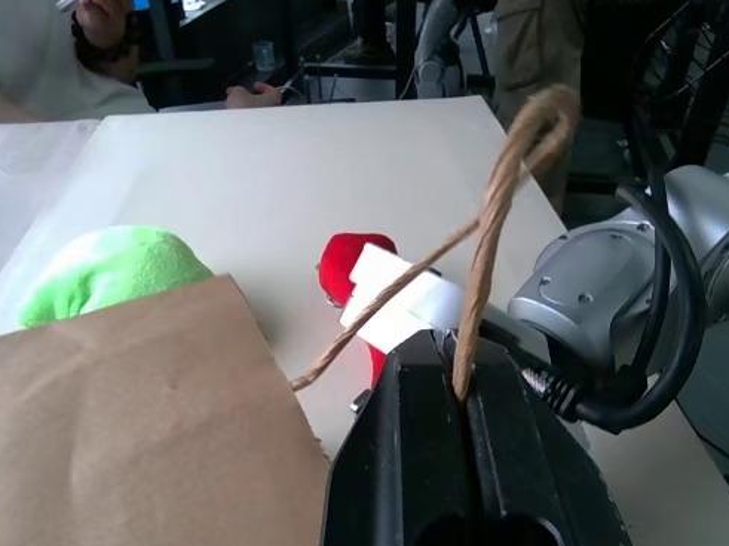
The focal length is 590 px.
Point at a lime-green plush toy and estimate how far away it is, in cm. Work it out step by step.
Position in the image: (121, 263)
Edge pixels: (33, 288), (186, 245)
Size in pixels = √((186 − 33)² + (288 − 245)²) = 159 px
True size ≈ 7.8 cm
Distance from the camera = focal length × true size ÷ size in pixels = 590 × 7.8 ÷ 159 = 28.9 cm
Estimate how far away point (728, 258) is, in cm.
22.4
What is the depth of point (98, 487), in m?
0.121
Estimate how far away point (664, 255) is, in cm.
19.5
